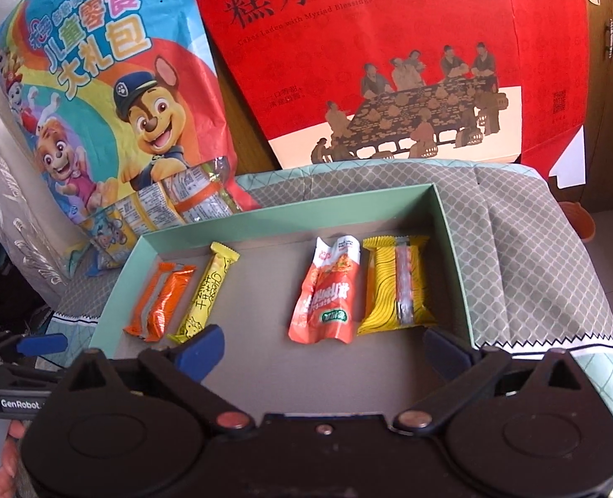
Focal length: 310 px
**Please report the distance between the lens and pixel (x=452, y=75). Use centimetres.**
Roughly 30.7cm

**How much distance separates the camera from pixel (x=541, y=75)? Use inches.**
Roughly 11.2in

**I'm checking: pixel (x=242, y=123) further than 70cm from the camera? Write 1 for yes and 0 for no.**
0

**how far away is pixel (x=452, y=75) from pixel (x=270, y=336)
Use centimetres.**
Roughly 36.7cm

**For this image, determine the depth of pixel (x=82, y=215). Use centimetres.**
Roughly 40.1cm

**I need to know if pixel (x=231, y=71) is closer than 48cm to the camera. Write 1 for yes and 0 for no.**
1

